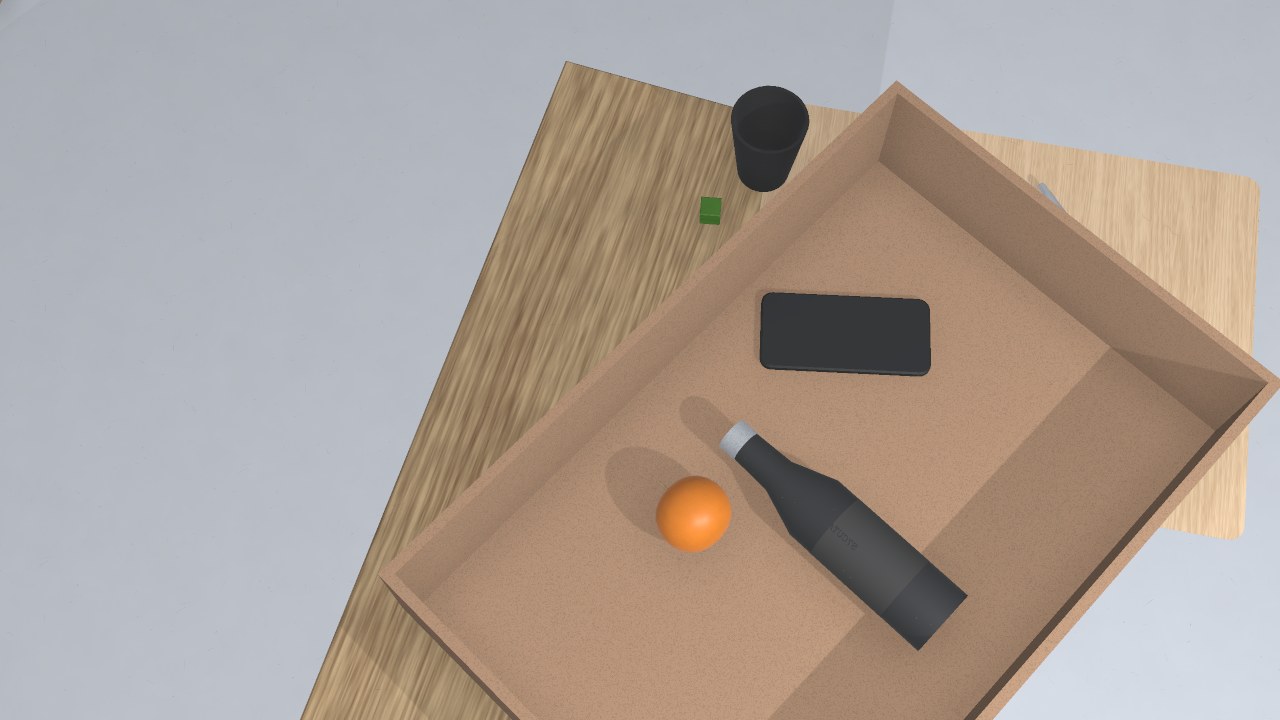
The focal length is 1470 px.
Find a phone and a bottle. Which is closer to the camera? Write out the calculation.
Phone: at (845, 334), depth ≈ 129.0 cm
Bottle: at (850, 540), depth ≈ 116.9 cm
Compare the depths: 116.9 < 129.0
Answer: bottle
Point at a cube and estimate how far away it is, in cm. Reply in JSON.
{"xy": [710, 210], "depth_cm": 132.8}
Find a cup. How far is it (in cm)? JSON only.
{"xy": [768, 130], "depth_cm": 134.5}
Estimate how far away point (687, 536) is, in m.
1.180
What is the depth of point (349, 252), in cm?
216.9
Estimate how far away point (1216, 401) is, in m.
1.228
